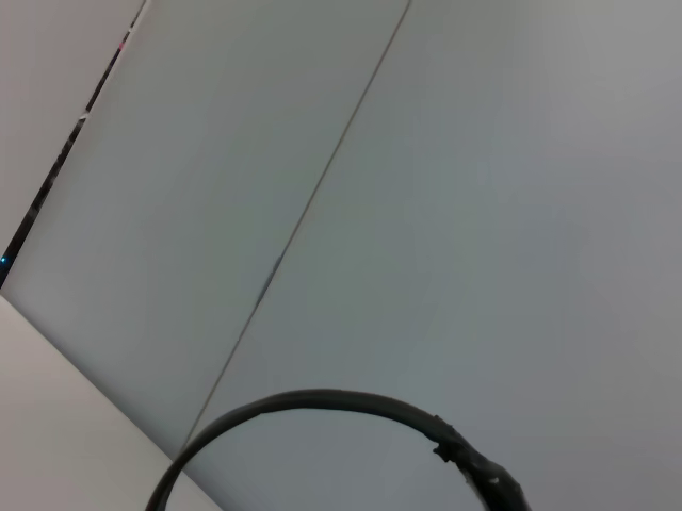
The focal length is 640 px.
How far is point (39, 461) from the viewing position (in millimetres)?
452

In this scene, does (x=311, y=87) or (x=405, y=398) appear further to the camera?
(x=311, y=87)

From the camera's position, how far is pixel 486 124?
0.501 meters

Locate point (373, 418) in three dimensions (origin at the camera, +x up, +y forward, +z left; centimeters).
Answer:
(-12.2, 48.7, -1.9)

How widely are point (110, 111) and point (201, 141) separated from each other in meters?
0.169

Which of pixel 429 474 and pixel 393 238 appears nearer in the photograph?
pixel 429 474

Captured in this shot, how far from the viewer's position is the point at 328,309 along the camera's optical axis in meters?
0.533

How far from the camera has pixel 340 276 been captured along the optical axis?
536mm

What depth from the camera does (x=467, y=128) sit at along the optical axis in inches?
20.03

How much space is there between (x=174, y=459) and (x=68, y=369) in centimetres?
16.3

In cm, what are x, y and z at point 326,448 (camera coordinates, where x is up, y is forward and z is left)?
(-14.9, 50.1, 1.7)

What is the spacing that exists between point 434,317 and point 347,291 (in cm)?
8.2

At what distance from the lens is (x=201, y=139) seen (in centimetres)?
66.9

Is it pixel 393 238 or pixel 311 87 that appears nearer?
pixel 393 238

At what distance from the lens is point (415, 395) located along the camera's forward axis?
47.5 centimetres

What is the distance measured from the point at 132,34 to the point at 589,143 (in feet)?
1.862

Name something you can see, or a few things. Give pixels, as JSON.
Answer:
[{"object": "dark curved handle", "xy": [320, 405]}]

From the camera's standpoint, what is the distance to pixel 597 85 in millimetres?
463
